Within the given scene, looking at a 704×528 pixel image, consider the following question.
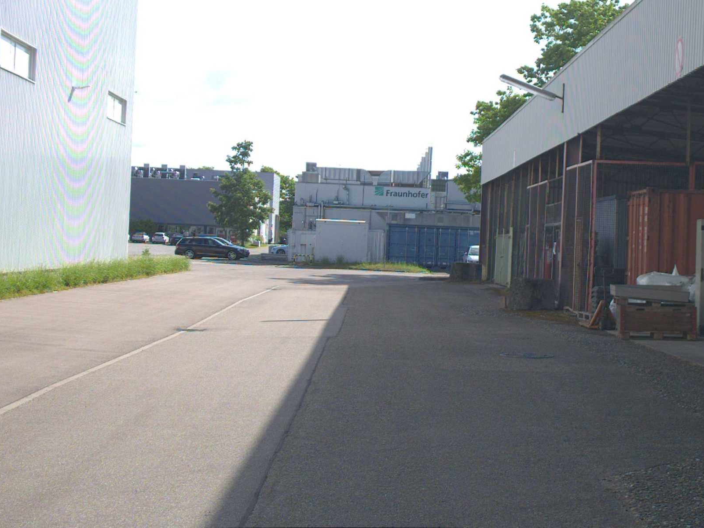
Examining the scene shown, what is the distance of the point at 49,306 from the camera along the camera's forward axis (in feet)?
95.5

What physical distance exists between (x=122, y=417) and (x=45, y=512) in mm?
4430

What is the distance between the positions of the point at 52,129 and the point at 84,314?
58.2 ft

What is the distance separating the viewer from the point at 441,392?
15.3 metres

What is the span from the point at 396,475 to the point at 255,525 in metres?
1.97

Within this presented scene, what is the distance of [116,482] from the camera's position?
30.9 feet

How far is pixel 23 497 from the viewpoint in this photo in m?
8.96

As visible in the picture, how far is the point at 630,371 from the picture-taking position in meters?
18.3

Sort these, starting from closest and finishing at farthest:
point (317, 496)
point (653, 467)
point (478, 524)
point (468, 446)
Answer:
point (478, 524), point (317, 496), point (653, 467), point (468, 446)

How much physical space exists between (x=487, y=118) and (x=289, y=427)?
60.5 m

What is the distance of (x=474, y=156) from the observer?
235ft

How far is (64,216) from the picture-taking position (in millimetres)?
46484

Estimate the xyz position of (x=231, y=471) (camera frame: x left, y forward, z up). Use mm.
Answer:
(794, 9951, -1363)

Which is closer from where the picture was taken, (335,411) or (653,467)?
(653,467)

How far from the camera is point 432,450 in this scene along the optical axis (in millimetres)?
11062

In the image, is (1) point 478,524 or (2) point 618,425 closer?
(1) point 478,524

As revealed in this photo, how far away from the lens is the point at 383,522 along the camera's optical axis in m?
8.28

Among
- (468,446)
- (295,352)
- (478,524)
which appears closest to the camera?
(478,524)

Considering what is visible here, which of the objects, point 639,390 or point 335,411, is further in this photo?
point 639,390

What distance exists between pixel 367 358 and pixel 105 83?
3508 cm

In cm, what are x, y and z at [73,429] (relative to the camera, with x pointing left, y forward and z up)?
(224, 1210, -132)

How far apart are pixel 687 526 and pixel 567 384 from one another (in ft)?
27.0

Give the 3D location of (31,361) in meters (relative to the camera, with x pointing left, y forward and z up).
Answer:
(3.78, 17.74, -1.14)
